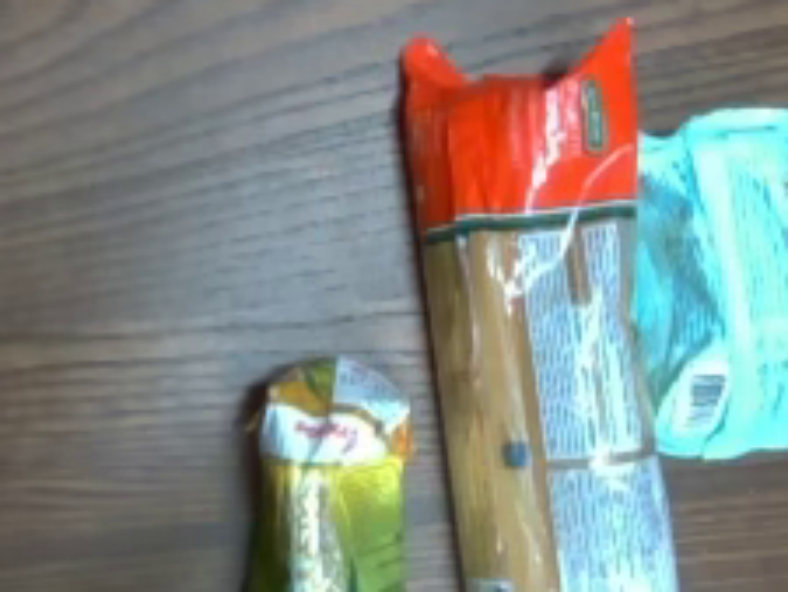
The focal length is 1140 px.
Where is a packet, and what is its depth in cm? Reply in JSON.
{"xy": [520, 141], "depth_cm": 37.1}
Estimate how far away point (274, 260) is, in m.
0.407
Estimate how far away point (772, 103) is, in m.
0.436
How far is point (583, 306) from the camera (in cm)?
36.6
